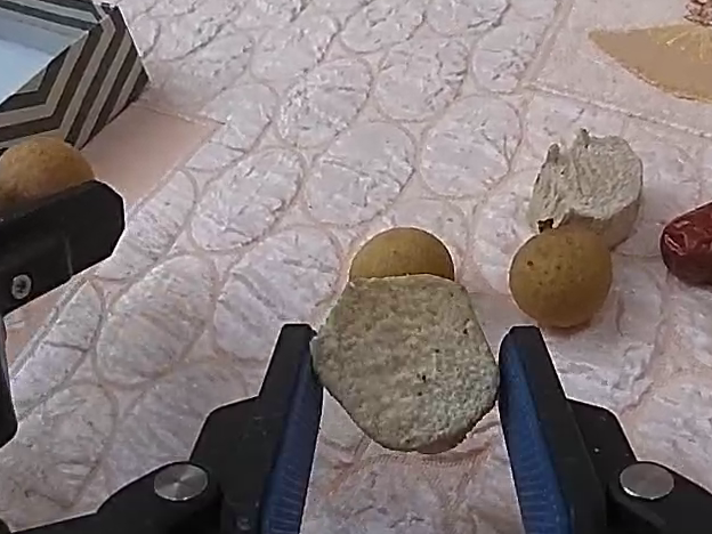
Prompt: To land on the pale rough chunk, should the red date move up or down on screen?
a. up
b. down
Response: b

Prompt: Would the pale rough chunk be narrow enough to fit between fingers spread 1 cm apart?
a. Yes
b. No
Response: b

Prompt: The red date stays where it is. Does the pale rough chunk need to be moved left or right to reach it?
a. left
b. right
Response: b

